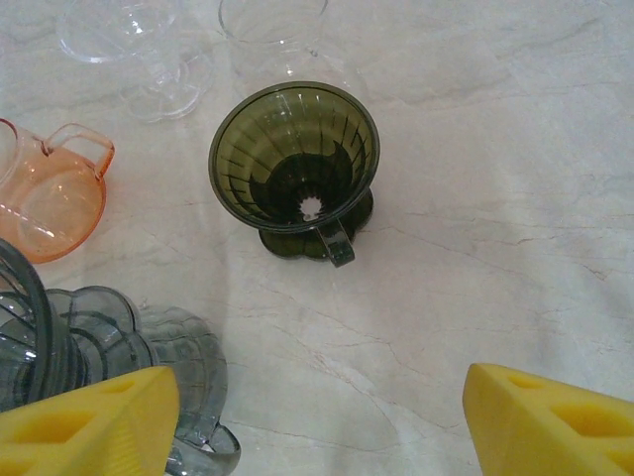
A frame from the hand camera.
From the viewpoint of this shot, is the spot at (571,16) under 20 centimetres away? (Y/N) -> N
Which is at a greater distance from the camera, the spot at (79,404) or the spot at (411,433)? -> The spot at (411,433) is the farther one.
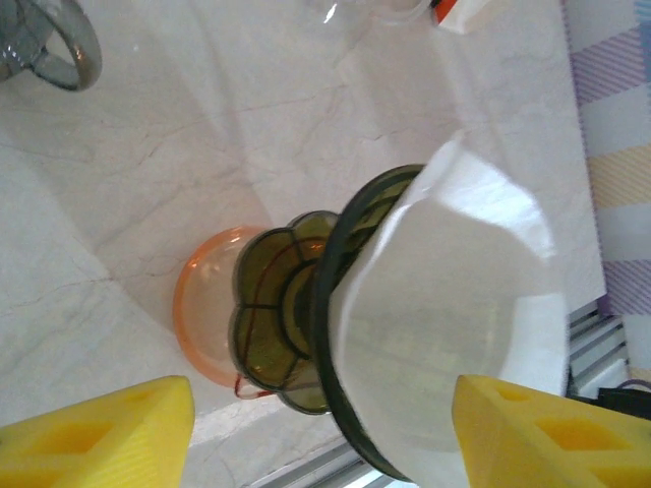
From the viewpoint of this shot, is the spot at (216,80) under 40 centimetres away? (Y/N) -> Y
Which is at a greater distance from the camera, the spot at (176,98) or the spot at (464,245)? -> The spot at (176,98) is the farther one.
